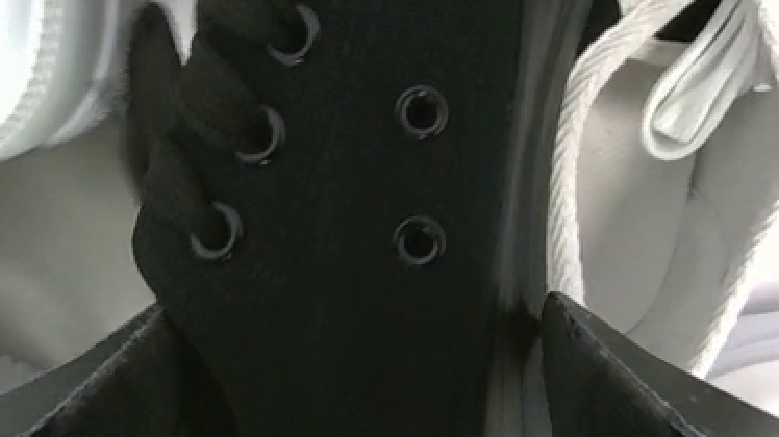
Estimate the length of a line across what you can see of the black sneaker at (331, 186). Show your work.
Physical size ≈ 6.7 cm
Endpoints: (144, 167), (544, 209)
Apparent size = √((544 − 144)² + (209 − 167)²) = 402 px
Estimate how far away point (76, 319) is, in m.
0.233
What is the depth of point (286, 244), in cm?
12.2
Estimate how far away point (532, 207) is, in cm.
13.9
